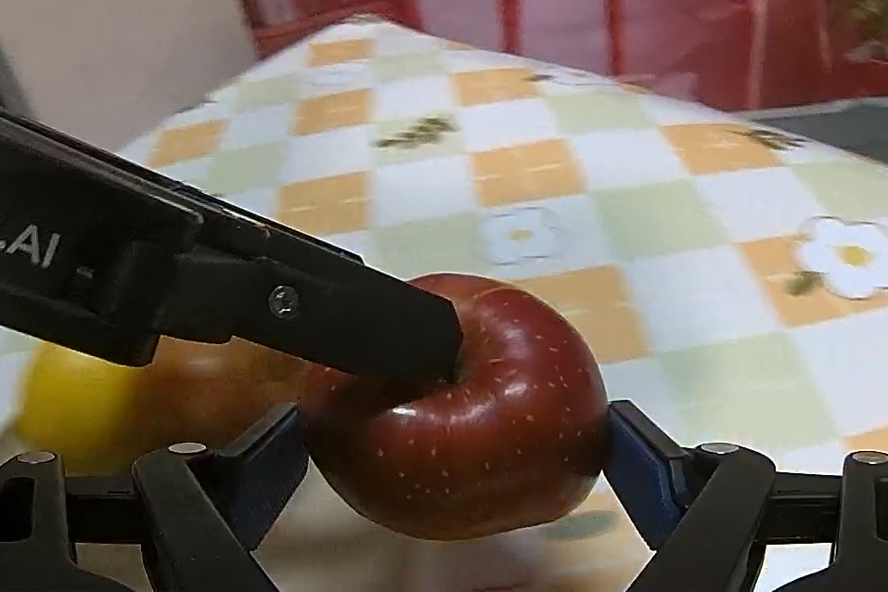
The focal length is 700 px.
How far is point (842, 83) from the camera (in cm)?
84.4
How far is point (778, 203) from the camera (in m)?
0.309
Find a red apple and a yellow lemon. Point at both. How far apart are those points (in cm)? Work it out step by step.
Red apple: pixel (488, 451), depth ≈ 11.8 cm
Yellow lemon: pixel (76, 413), depth ≈ 21.7 cm
Difference across the image ≈ 14.3 cm
Depth difference = 21.7 - 11.8 = 9.9 cm
Distance = sqrt(difference across the image^2 + depth difference^2) = sqrt(14.3^2 + 9.9^2) = 17.4 cm
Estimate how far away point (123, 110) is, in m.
1.183
